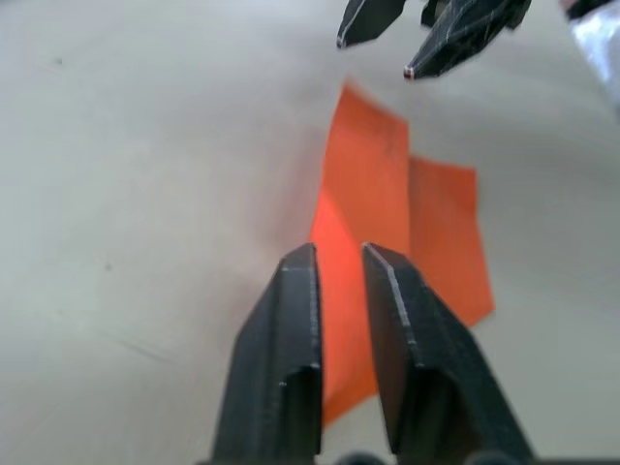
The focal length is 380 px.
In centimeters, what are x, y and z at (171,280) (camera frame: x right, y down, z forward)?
(-5.2, 1.8, 14.4)

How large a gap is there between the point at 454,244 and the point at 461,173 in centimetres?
5.6

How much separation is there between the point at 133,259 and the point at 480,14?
0.180m

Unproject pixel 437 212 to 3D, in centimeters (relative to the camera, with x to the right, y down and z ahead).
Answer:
(6.0, -0.9, 18.1)

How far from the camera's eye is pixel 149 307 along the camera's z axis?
0.135 m

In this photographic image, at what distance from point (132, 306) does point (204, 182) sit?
0.230 ft

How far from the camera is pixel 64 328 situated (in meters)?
0.126

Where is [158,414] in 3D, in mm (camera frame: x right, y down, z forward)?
(-46, 54, 113)

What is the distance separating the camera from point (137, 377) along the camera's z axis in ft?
0.390

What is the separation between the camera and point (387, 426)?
71 mm

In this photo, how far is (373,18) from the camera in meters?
0.179

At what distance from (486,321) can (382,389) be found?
99 mm

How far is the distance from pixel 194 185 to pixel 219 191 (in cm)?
1.2

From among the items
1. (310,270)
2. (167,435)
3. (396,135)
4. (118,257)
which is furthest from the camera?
(396,135)

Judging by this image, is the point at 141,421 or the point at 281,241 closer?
the point at 141,421

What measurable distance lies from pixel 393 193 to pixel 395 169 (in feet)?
0.059

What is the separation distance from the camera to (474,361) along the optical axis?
6.3 centimetres

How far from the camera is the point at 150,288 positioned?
5.52 inches

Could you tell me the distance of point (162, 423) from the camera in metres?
0.111

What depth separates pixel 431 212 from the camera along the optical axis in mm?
180

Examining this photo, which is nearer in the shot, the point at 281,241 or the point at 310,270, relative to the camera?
the point at 310,270

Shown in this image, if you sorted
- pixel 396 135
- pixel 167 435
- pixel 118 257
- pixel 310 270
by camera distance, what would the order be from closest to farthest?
1. pixel 310 270
2. pixel 167 435
3. pixel 118 257
4. pixel 396 135
